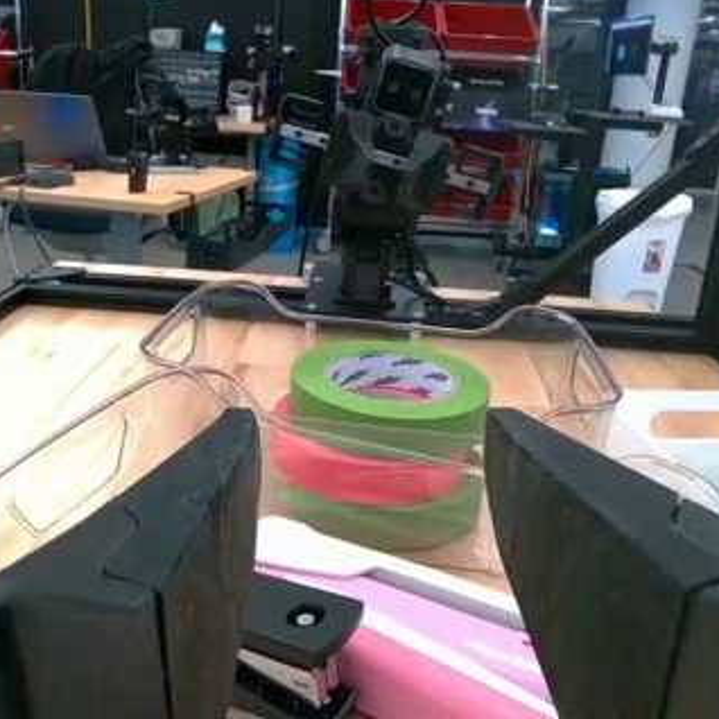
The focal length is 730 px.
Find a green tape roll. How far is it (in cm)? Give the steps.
Position in the image: (419, 405)
Opposite edges: (290, 400), (489, 400)
Apparent span = 489 - 290 = 199 px
Real span ~ 11.5 cm
Distance from the camera = focal length * real span / apparent span = 730 * 11.5 / 199 = 42.2 cm
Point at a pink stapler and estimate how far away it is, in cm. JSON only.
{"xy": [437, 661], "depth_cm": 29.0}
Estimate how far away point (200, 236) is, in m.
1.91
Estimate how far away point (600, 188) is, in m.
4.03
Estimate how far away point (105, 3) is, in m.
4.88
